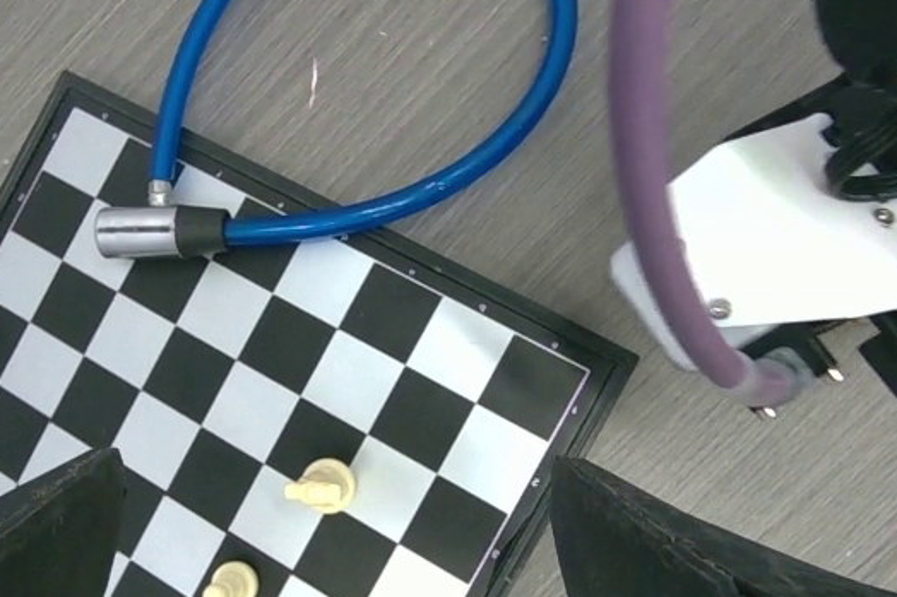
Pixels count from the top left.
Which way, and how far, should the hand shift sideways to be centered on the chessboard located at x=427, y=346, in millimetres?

That's 39 mm right.

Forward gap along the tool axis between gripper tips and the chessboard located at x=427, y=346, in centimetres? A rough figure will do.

Something like 14 cm.

